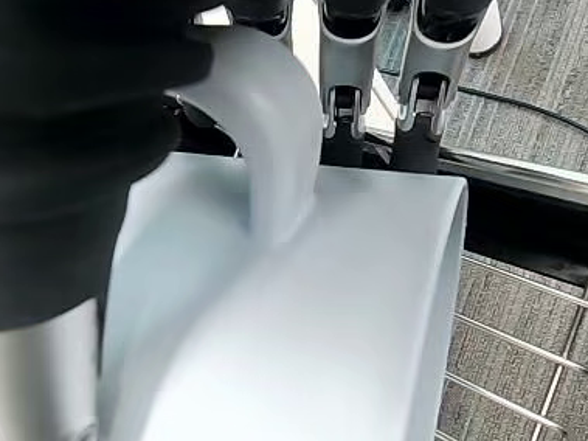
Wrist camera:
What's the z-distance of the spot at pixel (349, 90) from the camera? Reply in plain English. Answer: The camera is 15.1cm from the spot at pixel (349, 90).
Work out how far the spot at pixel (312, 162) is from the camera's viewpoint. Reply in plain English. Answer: 9.5cm or so.
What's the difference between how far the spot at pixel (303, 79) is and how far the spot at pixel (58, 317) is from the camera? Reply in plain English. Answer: By about 2.3cm.
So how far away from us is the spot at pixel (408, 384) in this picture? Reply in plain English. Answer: Roughly 8.1cm from the viewpoint.
